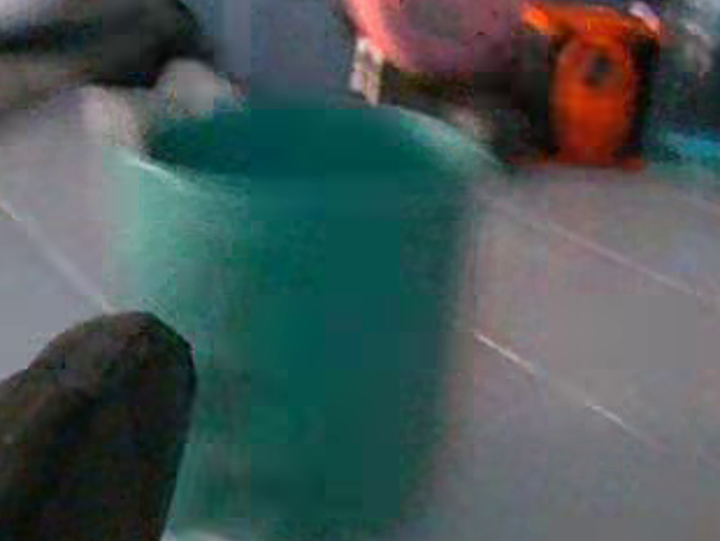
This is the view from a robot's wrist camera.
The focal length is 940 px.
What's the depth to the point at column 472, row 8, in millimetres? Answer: approx. 583 mm
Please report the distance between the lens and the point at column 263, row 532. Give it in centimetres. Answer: approx. 21.2 cm
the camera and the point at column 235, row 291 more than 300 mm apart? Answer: no
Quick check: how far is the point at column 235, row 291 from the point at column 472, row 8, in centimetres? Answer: approx. 44.3 cm
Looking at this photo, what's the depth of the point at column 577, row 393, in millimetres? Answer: approx. 307 mm
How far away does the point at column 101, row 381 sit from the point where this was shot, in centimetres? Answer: approx. 8.0 cm
